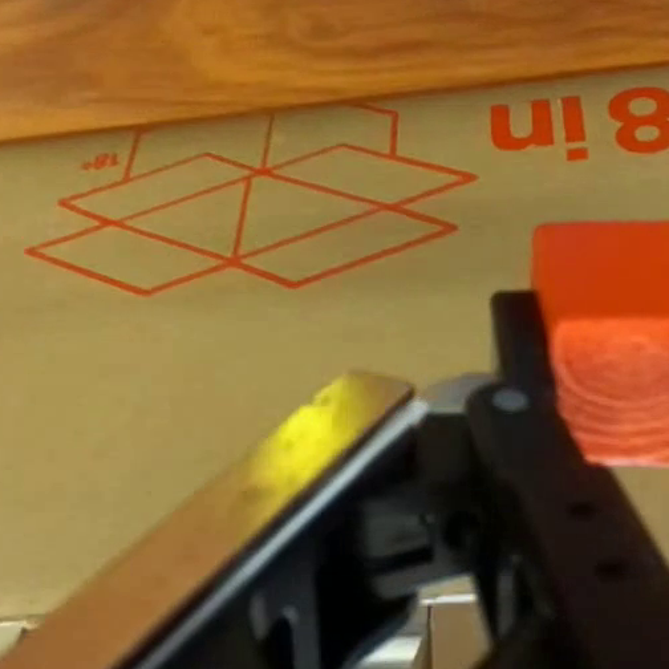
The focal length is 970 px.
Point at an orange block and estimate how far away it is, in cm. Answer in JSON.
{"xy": [644, 317], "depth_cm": 14.9}
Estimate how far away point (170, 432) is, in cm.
28.5
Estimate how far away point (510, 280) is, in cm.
30.4
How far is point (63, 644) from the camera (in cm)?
8.5
